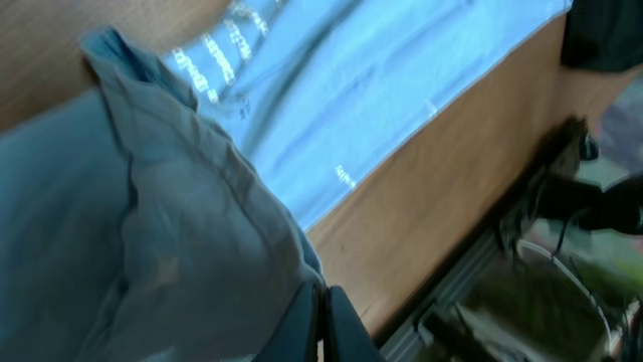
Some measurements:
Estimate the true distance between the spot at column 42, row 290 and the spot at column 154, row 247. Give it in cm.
7.2

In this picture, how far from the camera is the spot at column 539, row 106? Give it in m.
0.463

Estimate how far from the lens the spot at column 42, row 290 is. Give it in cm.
20.8

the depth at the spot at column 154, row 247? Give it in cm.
22.0

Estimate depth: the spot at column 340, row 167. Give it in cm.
30.7

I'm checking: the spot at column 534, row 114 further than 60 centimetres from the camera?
No.

